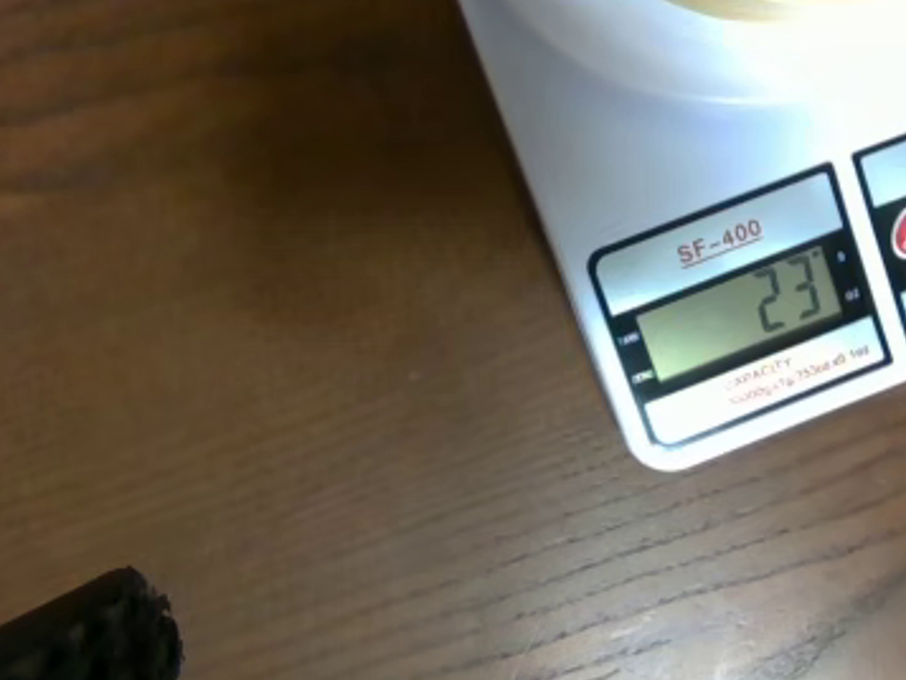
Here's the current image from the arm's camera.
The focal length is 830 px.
The scale at <833, 189> sideways from the fingers: how far? Use a full sentence.
Answer: I need to move sideways to line up with the scale at <833, 189>, and the move is 7 centimetres right.
depth of the scale at <833, 189>
Use a full sentence.
Answer: From where the picture was taken, the scale at <833, 189> is about 21 centimetres away.
